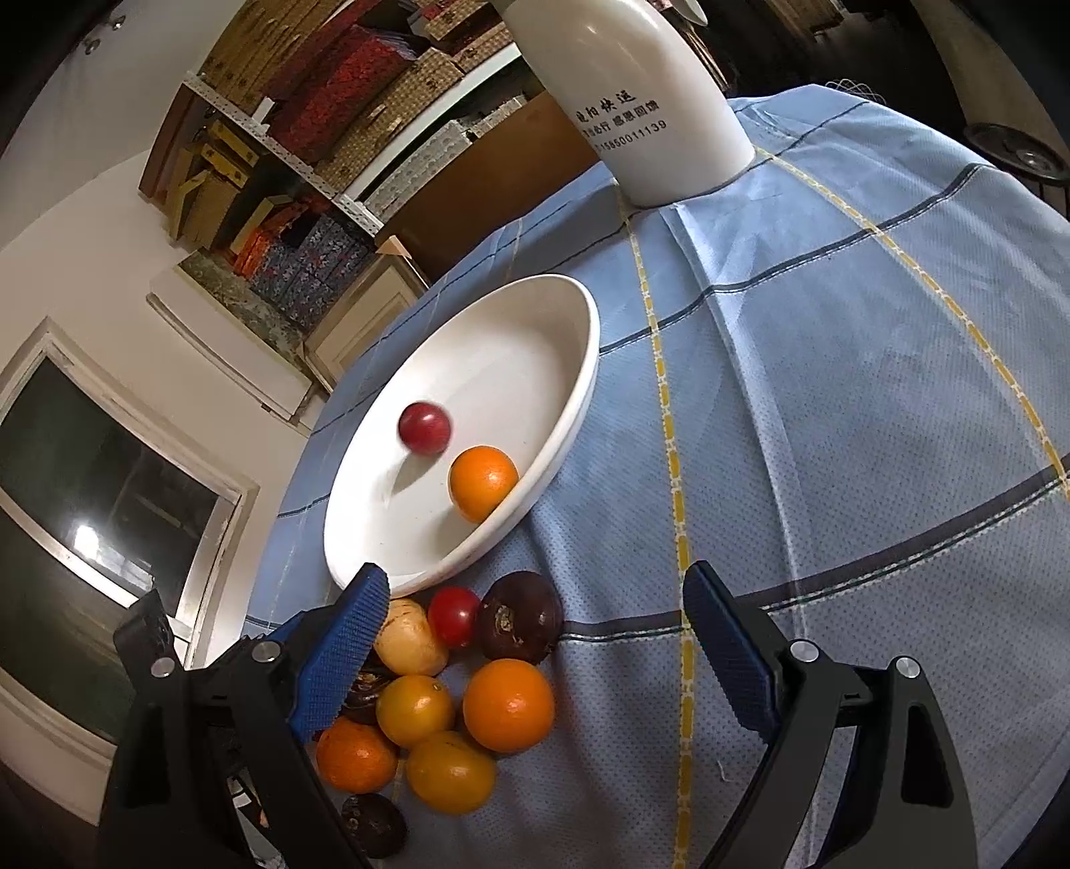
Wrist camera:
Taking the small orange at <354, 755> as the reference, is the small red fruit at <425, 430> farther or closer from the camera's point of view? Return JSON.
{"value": "farther"}
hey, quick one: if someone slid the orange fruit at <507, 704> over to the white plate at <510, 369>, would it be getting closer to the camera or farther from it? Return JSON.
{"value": "farther"}
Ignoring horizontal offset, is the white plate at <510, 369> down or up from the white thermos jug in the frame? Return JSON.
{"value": "down"}
